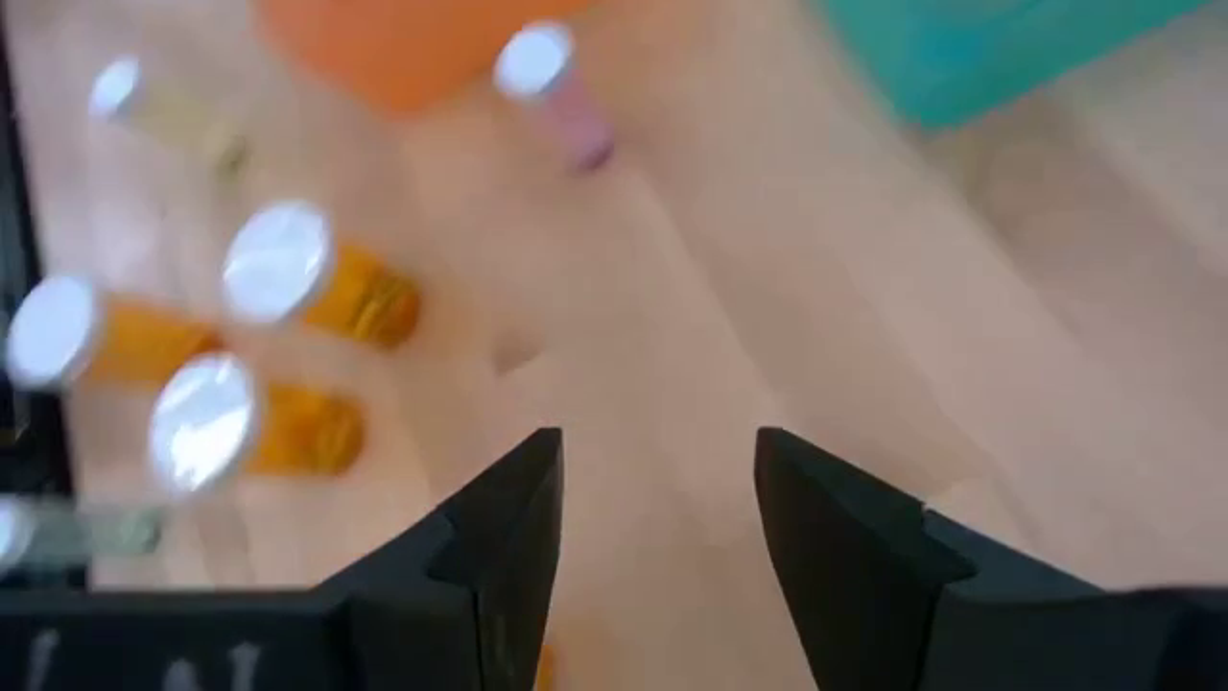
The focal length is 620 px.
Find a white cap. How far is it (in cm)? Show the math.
Location: (58, 319)
Endpoints: (36, 388), (73, 276)
Size in the image = √((73 - 36)² + (388 - 276)²) = 118 px
Actual size ≈ 4.6 cm
Depth = focal length × actual size / size in the image = 620 × 4.6 / 118 = 24.2 cm
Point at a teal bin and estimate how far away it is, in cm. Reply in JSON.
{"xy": [952, 54], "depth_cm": 19.2}
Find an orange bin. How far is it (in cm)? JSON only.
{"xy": [398, 50], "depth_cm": 26.7}
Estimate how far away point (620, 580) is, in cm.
22.9
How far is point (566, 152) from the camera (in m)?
0.266
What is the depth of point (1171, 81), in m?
0.212
